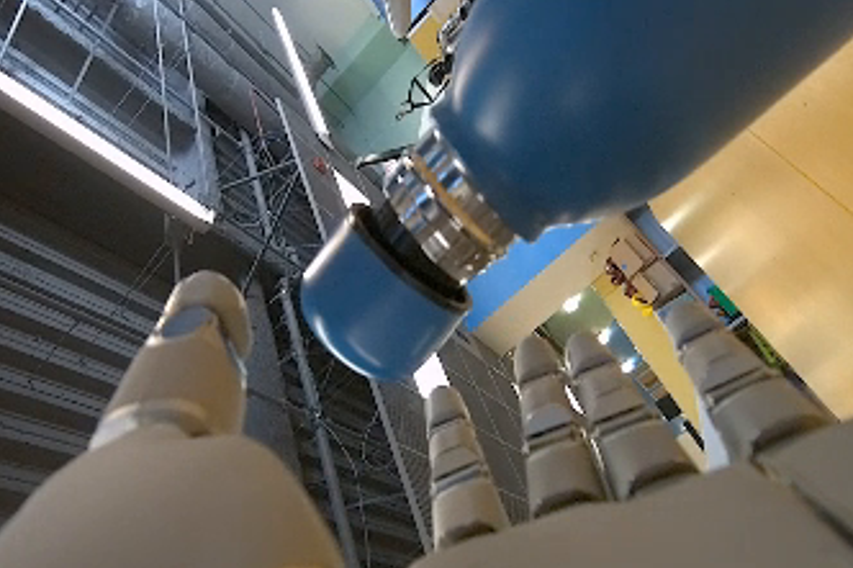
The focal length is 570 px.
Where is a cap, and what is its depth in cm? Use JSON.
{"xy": [368, 301], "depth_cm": 14.7}
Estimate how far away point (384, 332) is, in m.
0.150
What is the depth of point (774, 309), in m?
1.073
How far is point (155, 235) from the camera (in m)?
4.029
